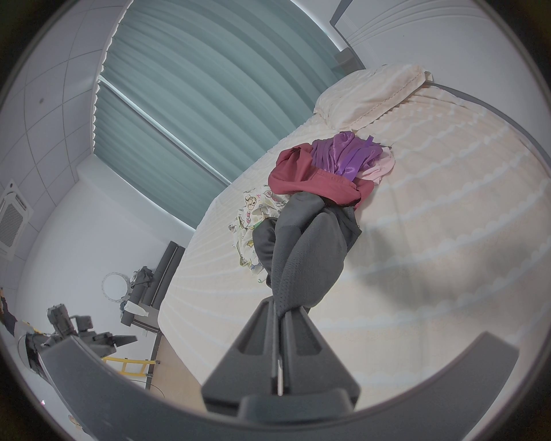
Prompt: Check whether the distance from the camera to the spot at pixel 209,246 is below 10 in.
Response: no

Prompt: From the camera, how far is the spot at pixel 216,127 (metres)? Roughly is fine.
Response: From the viewpoint of this photo, the spot at pixel 216,127 is 1.33 m away.

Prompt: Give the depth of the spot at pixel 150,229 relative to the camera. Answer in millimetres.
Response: Seen from the camera, the spot at pixel 150,229 lies at a depth of 2222 mm.

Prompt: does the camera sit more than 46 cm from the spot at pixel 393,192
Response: no

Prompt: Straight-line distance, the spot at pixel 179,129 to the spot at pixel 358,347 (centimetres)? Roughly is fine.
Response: The 3D distance between the spot at pixel 179,129 and the spot at pixel 358,347 comes to 208 cm.

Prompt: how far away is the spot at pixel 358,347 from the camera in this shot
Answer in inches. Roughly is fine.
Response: The spot at pixel 358,347 has a depth from the camera of 6 in.

